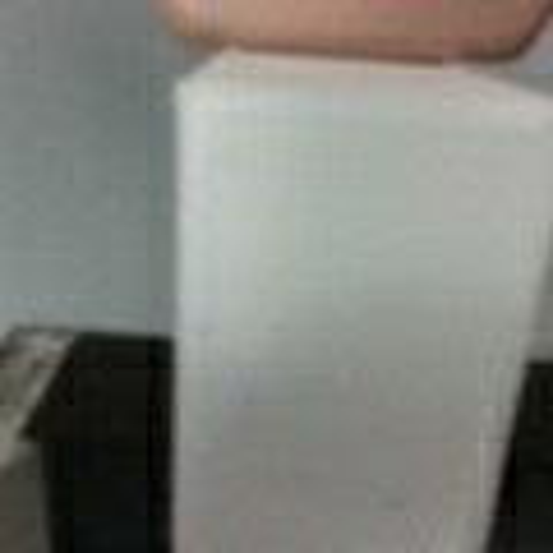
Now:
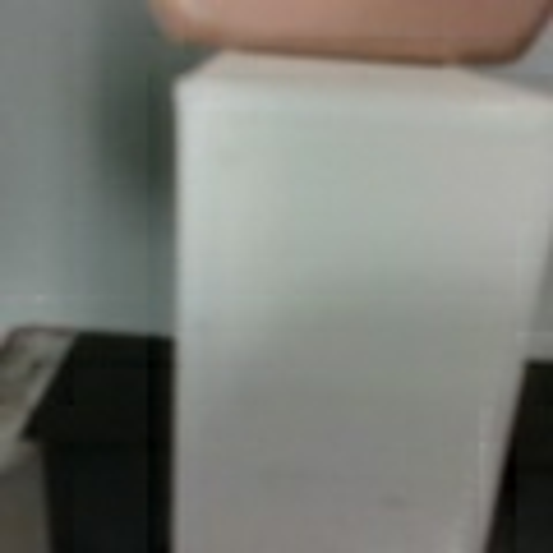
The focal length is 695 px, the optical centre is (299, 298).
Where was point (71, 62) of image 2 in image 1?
out of view
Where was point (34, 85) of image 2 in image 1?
out of view
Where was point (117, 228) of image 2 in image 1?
[51, 99]
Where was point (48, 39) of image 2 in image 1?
out of view
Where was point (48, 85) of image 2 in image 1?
out of view
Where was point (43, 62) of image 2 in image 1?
out of view
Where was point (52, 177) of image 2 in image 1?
out of view
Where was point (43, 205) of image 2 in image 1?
out of view
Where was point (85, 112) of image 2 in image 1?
out of view
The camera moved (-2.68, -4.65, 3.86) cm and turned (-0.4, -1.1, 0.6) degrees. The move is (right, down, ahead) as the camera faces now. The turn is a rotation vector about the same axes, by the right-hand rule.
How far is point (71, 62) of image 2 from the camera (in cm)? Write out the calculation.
In image 1: out of view, so can't triangulate
Depth by eye ≈ 17.7 cm
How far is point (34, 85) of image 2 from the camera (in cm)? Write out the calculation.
In image 1: out of view, so can't triangulate
Depth by eye ≈ 18.0 cm
